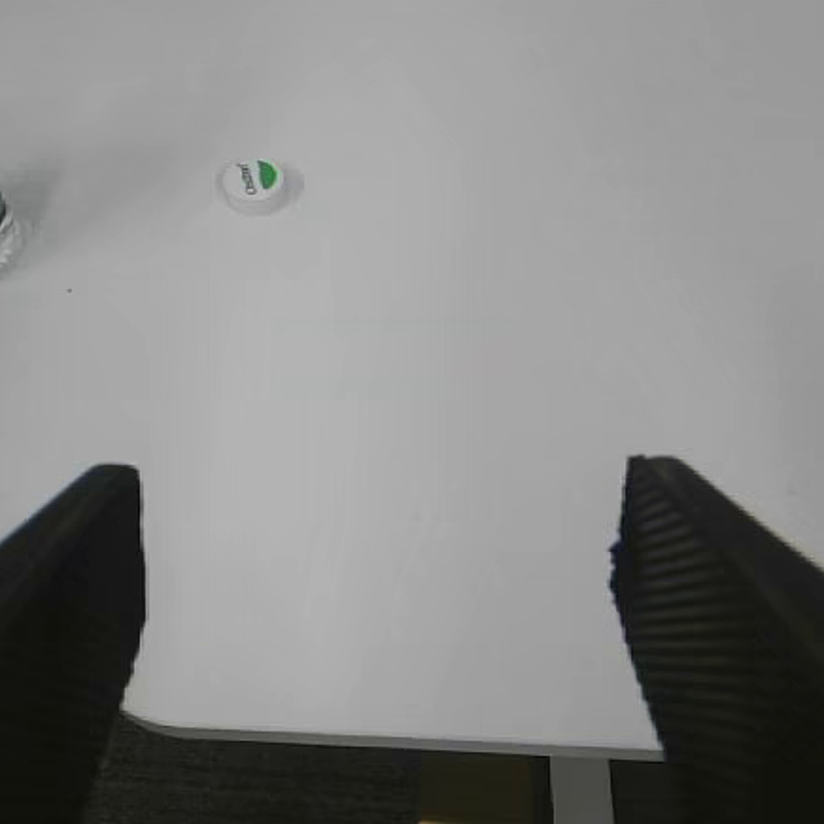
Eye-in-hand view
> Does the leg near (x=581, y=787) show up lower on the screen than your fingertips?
Yes.
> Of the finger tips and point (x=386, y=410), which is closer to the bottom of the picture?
The finger tips.
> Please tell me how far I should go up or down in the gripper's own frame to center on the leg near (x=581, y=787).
245 millimetres down.
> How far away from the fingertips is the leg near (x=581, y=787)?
Approximately 305 millimetres.
